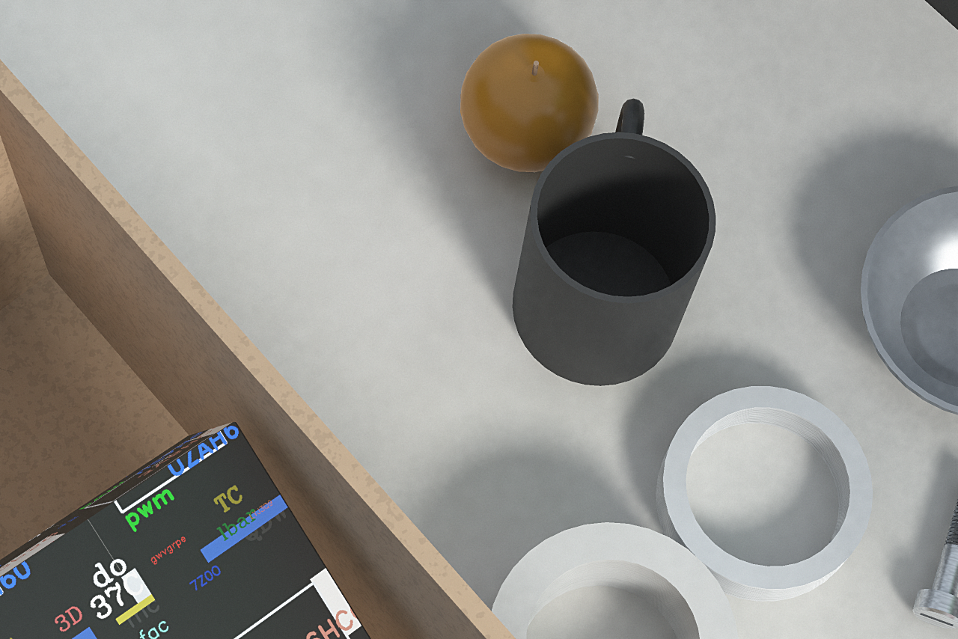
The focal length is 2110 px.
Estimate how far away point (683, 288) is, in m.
0.91
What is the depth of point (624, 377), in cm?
99.9
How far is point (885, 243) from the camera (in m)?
1.00
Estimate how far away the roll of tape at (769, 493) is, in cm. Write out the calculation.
Physical size ≈ 9.7 cm
Endpoints: (689, 416), (842, 564)
Size in pixels = √((842 - 689)² + (564 - 416)²) = 213 px
Depth = focal length · physical size / size in pixels = 2110 · 9.7 / 213 = 96.1 cm
